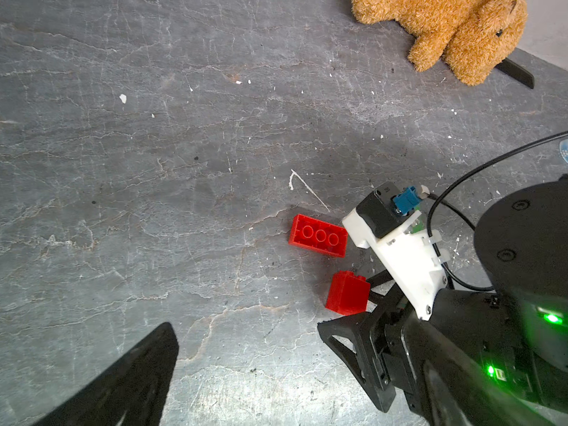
further back: the spot at pixel (326, 23) or the spot at pixel (34, 214)	the spot at pixel (326, 23)
estimated depth of the spot at pixel (289, 202)	289 mm
measured distance the spot at pixel (34, 214) to the spot at pixel (44, 140)	69 mm
lens-to-spot at pixel (492, 382) distance	64 mm
depth at the spot at pixel (44, 140)	237 mm
the spot at pixel (289, 202) to the spot at pixel (492, 382) dist	236 mm
